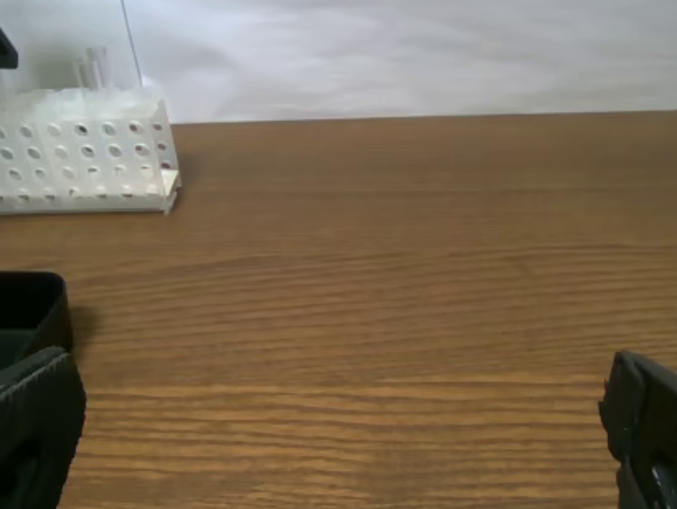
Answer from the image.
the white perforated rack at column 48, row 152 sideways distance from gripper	left: 26.0 cm
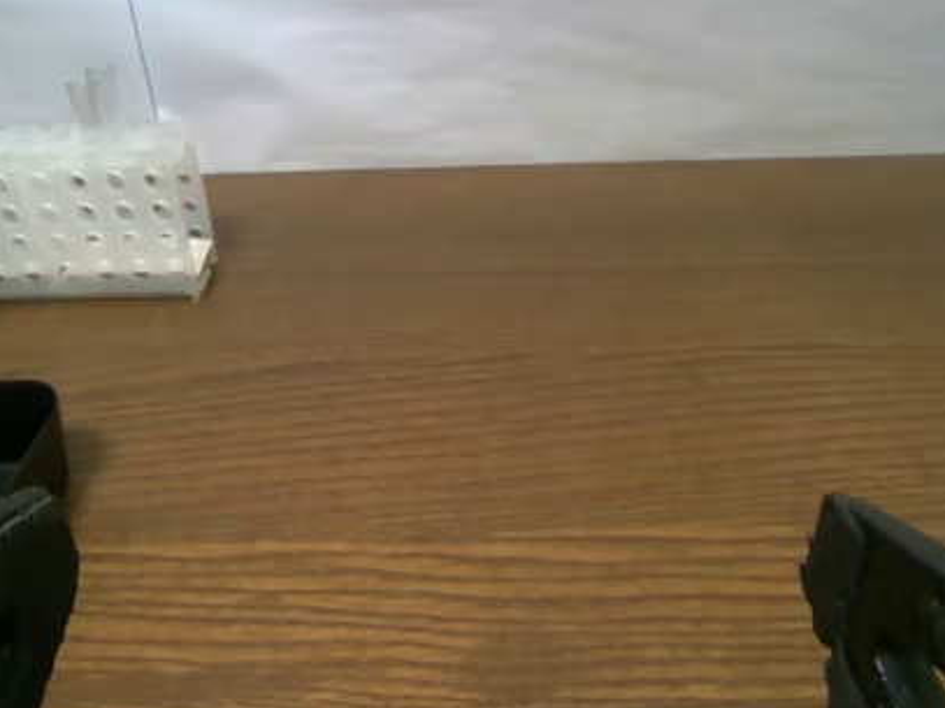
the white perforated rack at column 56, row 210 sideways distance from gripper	left: 24.2 cm
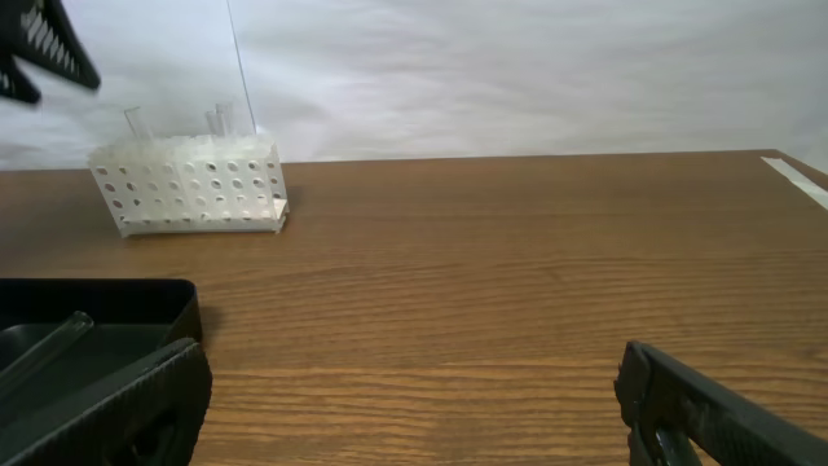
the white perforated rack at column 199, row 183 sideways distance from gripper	left: 24.2 cm
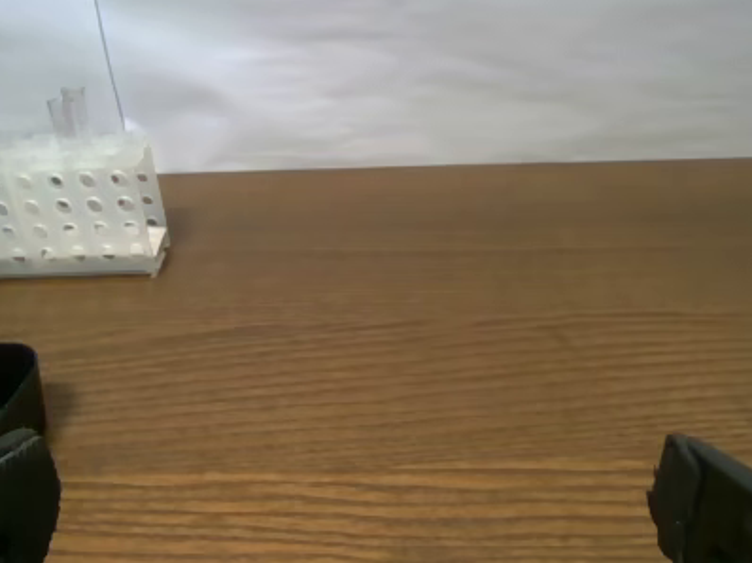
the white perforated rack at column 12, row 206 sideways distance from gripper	left: 26.4 cm
